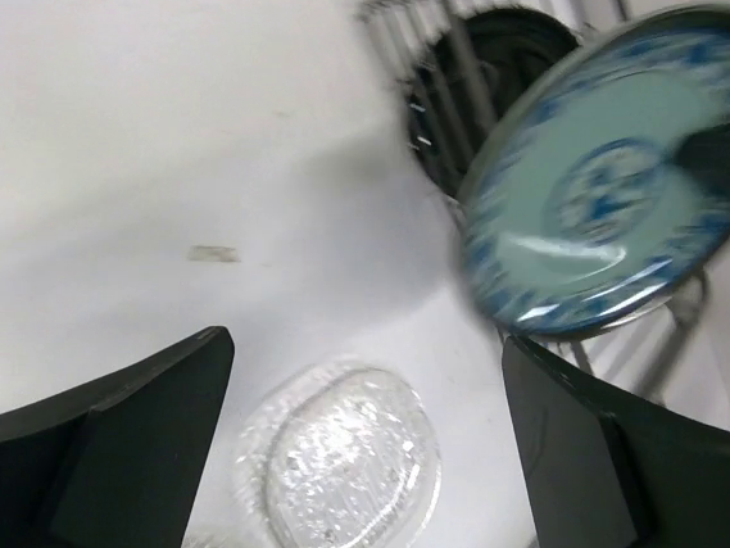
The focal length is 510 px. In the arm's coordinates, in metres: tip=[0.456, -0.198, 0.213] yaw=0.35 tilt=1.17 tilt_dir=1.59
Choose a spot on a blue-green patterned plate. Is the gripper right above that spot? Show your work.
Blue-green patterned plate: at (585, 226)
Spot straight below the gripper: (177, 355)
Gap right in the picture ≈ 0.117 m
Gap up in the picture ≈ 0.057 m
Picture right, in the arm's axes = (cos(yaw), sin(yaw)) = (cos(0.35), sin(0.35)) = (0.939, 0.343)
Picture up, in the arm's axes = (-sin(yaw), cos(yaw)) = (-0.343, 0.939)
Move = gap right × picture right + gap up × picture up = 0.117 × (0.939, 0.343) + 0.057 × (-0.343, 0.939) = (0.090, 0.094) m
New position = tip + move = (0.456, -0.198) + (0.090, 0.094) = (0.546, -0.104) m
Distance to move = √(0.090² + 0.094²) = 0.130 m
Lined up (within 0.02 m)? 0.130 ≥ 0.02, so no
